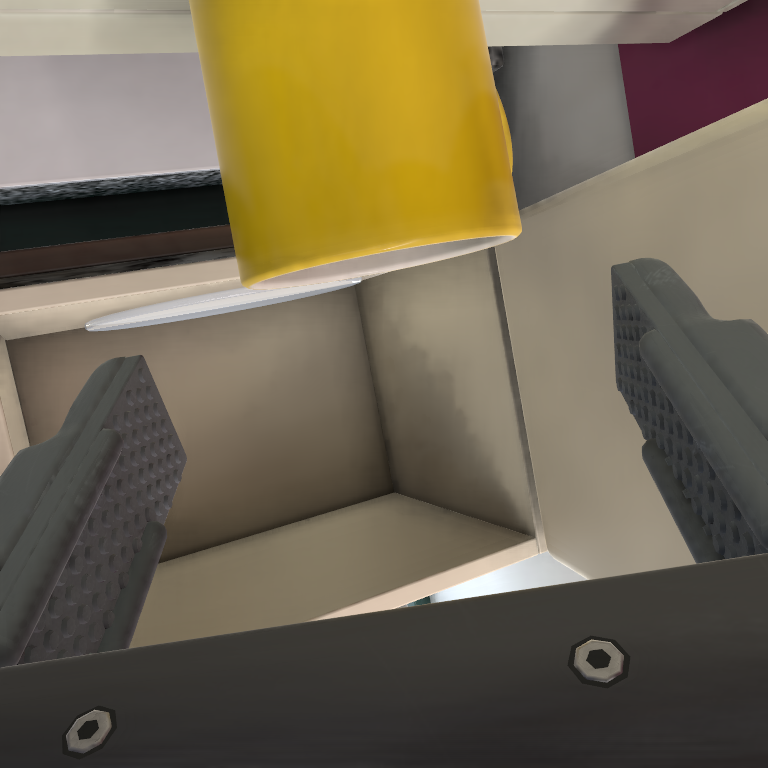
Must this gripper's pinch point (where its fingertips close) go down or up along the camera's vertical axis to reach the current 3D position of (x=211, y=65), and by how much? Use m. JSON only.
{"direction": "up", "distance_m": 0.076}

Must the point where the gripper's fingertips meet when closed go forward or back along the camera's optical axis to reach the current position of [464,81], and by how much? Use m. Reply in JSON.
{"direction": "forward", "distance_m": 0.022}

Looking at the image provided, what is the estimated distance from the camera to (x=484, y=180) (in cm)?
17.8

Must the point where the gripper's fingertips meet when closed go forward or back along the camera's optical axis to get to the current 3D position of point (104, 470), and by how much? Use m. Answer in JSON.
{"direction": "back", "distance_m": 0.033}

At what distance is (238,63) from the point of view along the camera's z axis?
174 millimetres

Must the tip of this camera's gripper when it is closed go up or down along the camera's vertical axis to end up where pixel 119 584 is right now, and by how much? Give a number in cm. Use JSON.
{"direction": "down", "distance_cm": 3.7}

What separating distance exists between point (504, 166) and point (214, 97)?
0.076 meters

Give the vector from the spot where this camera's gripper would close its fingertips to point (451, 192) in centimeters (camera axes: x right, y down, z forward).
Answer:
(1.6, -4.2, 1.8)

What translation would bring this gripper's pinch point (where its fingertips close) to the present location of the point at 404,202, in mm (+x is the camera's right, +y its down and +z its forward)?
(5, -38, 14)

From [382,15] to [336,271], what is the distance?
3.53 inches

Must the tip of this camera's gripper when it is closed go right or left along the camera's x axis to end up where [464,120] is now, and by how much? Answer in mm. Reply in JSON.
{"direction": "right", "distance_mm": 19}

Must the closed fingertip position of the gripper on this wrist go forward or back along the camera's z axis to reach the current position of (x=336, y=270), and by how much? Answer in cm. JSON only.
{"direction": "forward", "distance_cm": 8.7}

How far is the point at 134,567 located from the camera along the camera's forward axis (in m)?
0.129

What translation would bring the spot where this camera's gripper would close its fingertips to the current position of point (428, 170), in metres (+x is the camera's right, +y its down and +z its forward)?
(0.010, -0.046, 0.015)

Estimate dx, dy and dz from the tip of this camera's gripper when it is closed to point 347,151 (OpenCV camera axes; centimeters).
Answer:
(-0.8, -5.0, 1.3)

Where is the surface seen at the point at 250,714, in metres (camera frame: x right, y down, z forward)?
(-0.011, 0.027, 0.061)

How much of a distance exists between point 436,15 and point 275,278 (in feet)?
0.287

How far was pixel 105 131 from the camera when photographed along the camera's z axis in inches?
16.14

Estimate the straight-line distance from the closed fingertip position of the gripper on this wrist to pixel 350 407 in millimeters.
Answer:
587

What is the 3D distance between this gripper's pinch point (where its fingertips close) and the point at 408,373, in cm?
52.2
